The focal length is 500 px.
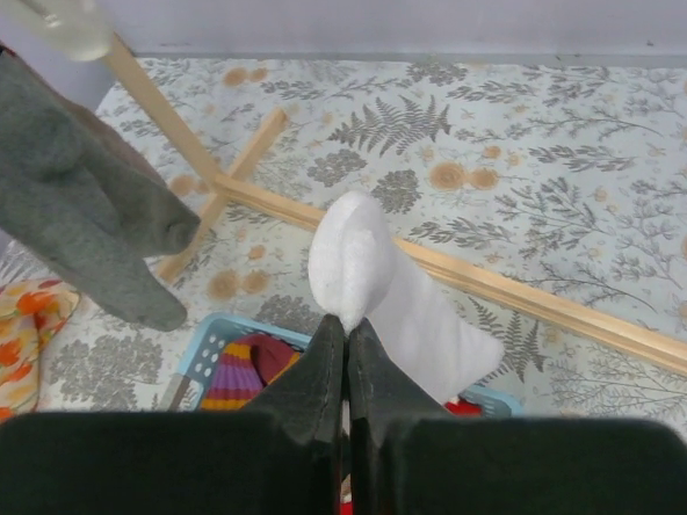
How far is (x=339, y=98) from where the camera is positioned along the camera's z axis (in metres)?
0.683

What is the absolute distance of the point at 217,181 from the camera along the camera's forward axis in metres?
0.615

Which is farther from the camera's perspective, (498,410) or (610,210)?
(610,210)

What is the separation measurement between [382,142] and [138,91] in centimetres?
28.1

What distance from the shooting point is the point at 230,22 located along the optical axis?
75.5 cm

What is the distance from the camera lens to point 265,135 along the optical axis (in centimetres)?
67.2

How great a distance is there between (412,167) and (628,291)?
26.6cm

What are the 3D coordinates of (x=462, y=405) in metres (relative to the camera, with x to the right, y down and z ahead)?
(0.094, 0.117, 0.392)

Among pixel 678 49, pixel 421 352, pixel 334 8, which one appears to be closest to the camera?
pixel 421 352

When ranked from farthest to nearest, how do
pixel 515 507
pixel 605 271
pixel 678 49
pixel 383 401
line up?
pixel 678 49
pixel 605 271
pixel 383 401
pixel 515 507

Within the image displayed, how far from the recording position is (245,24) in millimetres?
749

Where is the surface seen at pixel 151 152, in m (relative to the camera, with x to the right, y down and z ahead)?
(-0.281, -0.153, 0.738)

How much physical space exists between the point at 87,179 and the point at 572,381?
423mm

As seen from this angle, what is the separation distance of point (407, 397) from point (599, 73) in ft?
2.048

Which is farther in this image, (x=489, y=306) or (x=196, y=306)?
(x=196, y=306)

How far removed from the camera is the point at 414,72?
2.192ft

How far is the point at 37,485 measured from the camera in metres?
0.031

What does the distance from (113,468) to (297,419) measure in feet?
0.147

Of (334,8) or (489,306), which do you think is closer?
(489,306)

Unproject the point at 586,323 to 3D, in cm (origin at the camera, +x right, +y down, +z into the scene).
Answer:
(20.5, 5.5, 41.7)

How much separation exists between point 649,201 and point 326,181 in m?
0.351

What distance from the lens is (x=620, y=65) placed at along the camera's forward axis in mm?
580

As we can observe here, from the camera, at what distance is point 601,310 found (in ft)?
1.499
